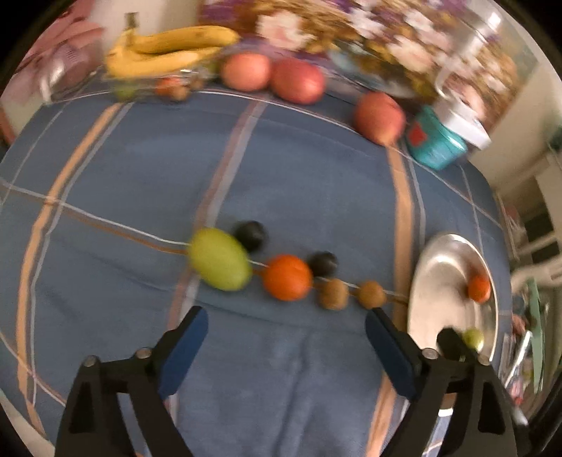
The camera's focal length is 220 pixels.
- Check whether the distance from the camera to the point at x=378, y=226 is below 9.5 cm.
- No
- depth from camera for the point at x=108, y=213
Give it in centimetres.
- Approx. 15.6 cm
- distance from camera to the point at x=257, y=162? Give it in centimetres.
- Approx. 20.8 cm
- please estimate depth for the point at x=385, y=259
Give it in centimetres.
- Approx. 20.5 cm
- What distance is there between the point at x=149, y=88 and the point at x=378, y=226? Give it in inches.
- Approx. 13.7 in
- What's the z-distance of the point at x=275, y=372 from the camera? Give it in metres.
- Approx. 0.150 m
